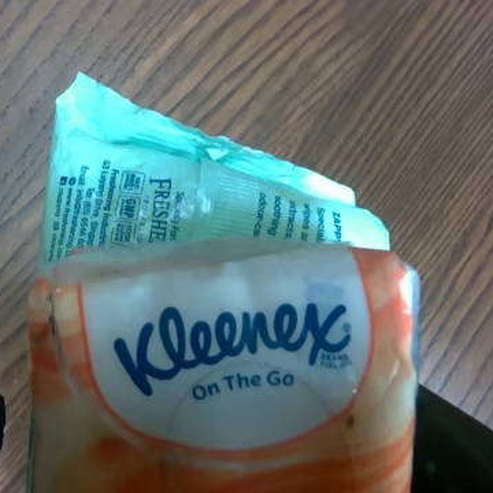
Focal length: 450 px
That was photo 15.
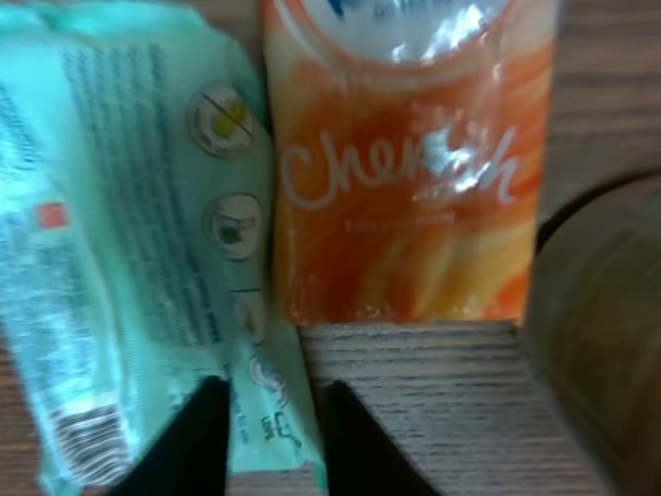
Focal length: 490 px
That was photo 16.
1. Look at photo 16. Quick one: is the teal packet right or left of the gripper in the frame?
left
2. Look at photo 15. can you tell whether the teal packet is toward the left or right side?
left
